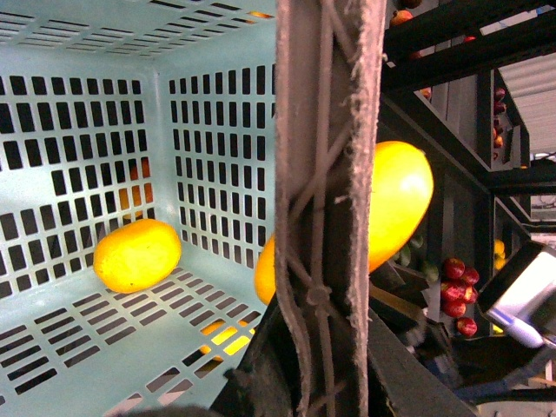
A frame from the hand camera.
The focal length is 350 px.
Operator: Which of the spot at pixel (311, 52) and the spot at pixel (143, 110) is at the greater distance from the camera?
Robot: The spot at pixel (143, 110)
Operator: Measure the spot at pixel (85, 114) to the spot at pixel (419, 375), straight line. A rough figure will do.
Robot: 32 centimeters
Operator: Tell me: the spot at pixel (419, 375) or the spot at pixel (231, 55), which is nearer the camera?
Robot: The spot at pixel (419, 375)
